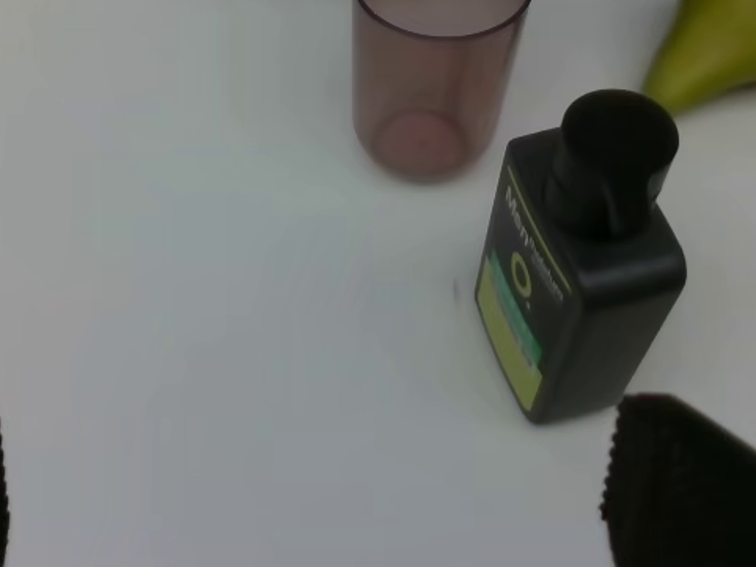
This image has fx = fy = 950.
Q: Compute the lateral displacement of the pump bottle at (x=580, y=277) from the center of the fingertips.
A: right: 8.4 cm
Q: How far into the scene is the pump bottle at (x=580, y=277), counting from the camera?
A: approx. 28.0 cm
